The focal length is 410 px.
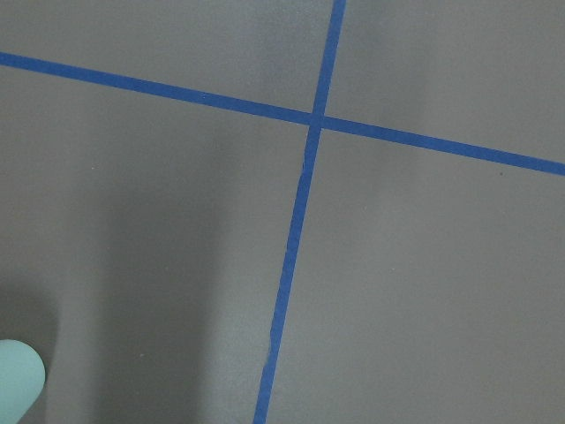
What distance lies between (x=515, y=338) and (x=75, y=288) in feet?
1.206

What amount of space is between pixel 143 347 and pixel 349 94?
0.873ft

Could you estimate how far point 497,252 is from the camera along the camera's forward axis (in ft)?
1.124

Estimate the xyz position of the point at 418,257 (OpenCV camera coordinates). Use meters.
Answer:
(0.114, 0.039, 0.340)

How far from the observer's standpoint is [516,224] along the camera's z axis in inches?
13.49

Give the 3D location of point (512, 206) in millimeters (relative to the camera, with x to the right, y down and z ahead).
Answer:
(193, -4, 342)

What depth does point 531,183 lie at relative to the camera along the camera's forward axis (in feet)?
1.123

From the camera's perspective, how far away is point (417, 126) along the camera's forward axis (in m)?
0.337

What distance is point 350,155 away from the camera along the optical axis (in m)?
0.335

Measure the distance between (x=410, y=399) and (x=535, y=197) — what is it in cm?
20.1

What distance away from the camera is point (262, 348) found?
0.336 m

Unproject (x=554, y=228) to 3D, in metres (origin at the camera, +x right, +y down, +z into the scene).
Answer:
(0.231, 0.015, 0.344)

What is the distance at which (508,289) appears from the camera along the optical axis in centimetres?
34.4

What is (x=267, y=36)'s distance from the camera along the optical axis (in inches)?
12.97

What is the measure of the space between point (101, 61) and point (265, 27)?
13.3 centimetres

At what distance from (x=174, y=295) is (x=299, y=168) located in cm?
14.6

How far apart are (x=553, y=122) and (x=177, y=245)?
0.329 metres

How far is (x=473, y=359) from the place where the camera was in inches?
13.54
